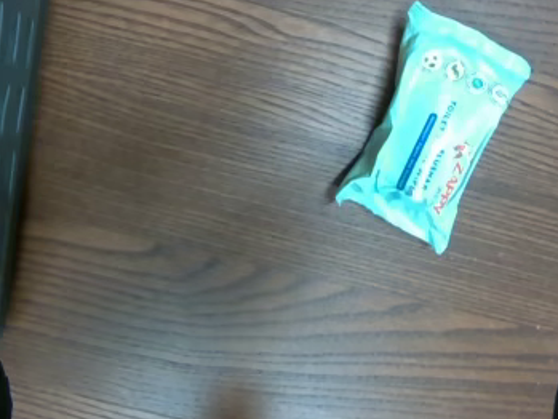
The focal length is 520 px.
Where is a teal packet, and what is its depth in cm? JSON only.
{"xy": [461, 75], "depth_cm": 30.2}
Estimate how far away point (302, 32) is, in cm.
32.7
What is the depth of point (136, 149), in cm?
33.7
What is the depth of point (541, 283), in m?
0.35
